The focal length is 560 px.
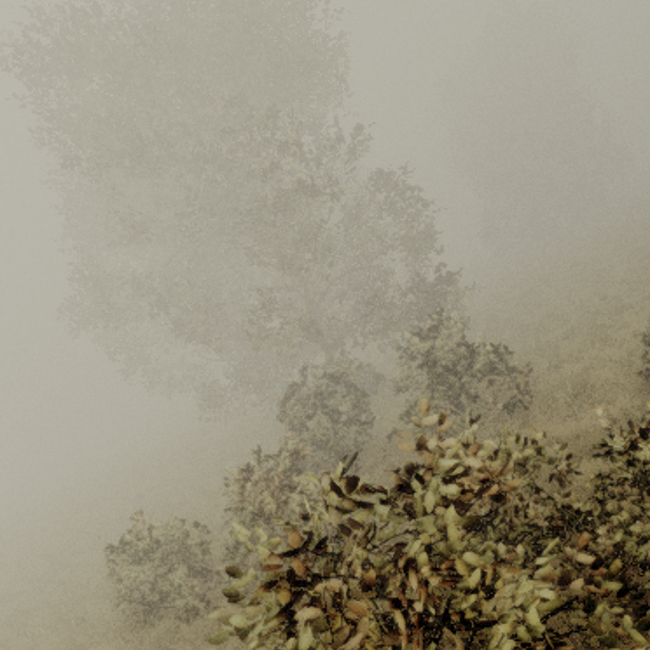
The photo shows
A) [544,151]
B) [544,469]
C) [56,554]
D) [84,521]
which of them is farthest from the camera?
[544,151]

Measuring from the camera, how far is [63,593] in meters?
16.9

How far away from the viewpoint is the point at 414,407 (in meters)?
12.4

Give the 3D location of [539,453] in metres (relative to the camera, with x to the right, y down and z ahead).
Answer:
(2.26, 1.36, 5.60)

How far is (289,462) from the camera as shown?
10.2 meters

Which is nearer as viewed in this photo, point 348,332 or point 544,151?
point 348,332

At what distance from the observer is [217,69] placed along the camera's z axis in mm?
18890

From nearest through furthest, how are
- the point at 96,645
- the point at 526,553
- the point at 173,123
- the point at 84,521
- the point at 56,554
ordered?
the point at 526,553, the point at 96,645, the point at 173,123, the point at 56,554, the point at 84,521

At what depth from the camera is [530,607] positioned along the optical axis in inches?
126

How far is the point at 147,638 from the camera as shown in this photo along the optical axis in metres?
10.5

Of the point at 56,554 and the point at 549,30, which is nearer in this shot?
the point at 56,554

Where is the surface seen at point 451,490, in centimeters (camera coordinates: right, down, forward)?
(86, 111, 358)

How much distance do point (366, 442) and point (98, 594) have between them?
8.53m

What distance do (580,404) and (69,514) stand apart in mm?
26398

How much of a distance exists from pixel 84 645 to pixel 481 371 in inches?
424

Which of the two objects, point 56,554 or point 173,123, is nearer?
point 173,123

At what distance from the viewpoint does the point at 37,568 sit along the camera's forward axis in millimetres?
20144

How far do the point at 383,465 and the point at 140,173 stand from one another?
11793 mm

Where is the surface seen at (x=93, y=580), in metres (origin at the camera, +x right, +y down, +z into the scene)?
(-6.42, 7.22, 15.45)
